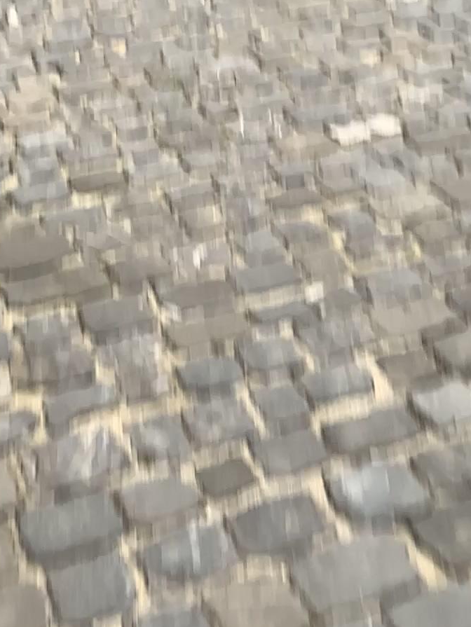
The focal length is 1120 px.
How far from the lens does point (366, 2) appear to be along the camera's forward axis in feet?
12.7

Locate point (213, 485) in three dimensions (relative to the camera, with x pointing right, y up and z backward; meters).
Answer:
(-0.04, -0.28, -1.92)

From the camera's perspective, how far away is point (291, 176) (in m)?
2.81

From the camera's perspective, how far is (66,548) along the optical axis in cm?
181

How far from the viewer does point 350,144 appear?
296 centimetres

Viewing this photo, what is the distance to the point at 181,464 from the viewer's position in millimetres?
1955

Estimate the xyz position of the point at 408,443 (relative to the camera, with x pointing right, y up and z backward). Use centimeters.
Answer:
(30, -22, -201)

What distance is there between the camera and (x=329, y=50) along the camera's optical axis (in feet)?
11.5

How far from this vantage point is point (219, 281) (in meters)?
2.41

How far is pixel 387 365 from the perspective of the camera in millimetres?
2186

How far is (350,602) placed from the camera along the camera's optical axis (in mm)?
1727
